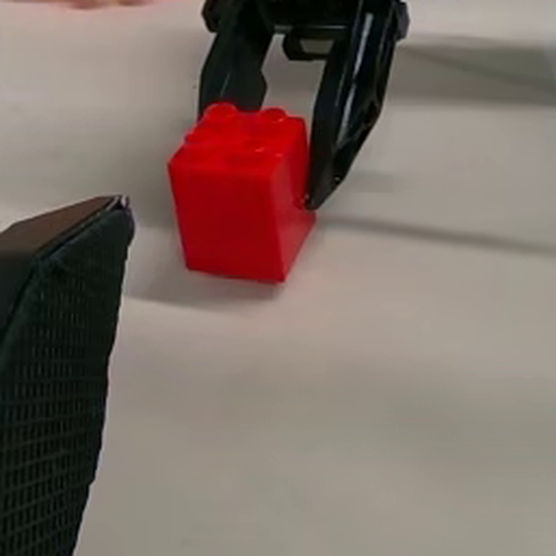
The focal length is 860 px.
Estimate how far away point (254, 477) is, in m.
0.190
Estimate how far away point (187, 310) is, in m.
0.243
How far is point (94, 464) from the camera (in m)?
0.085
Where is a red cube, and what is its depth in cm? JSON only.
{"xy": [236, 169], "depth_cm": 23.3}
